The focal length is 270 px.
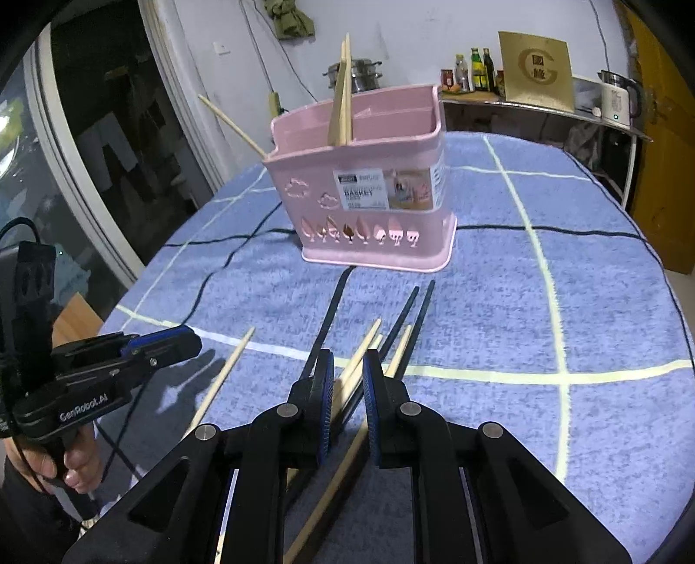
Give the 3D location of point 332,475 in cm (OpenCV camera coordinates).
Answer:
(-0.7, 10.2, 12.2)

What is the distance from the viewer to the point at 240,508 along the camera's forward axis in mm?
40

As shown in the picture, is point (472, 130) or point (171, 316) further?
point (472, 130)

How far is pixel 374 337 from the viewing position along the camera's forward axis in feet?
0.592

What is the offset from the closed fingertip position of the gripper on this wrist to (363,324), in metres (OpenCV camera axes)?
(0.012, -0.013, 0.062)

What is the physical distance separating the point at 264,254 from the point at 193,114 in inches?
43.65

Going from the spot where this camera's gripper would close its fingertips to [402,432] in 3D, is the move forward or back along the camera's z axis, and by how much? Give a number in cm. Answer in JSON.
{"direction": "back", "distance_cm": 5.9}

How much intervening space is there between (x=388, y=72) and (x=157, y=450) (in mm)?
1720

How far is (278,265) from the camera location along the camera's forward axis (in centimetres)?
27.1

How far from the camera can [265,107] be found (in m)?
1.081

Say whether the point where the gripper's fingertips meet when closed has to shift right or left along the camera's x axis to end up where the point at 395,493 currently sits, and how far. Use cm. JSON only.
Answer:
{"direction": "right", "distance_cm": 2.5}

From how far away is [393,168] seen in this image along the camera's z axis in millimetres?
161

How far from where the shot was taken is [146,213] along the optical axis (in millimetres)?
2454

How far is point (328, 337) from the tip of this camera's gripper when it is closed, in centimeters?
6.4

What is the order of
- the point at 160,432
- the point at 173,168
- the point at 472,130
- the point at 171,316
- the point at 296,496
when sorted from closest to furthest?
the point at 296,496
the point at 160,432
the point at 171,316
the point at 472,130
the point at 173,168

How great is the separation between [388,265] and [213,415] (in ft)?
0.611

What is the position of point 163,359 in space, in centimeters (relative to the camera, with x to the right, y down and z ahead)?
(-11.8, 4.4, 14.1)

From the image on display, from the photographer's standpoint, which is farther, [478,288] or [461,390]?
[478,288]

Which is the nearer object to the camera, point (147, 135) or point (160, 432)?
point (160, 432)

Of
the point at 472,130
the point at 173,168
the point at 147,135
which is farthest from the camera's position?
the point at 173,168

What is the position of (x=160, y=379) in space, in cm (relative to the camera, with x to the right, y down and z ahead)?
(-17.8, 8.5, 20.3)

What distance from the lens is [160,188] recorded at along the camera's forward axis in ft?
8.324

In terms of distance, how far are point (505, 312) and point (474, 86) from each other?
1438mm

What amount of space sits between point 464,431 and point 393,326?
116 mm

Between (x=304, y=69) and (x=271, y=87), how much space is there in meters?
0.378

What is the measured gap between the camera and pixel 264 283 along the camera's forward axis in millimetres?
256

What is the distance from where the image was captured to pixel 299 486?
12.0 centimetres
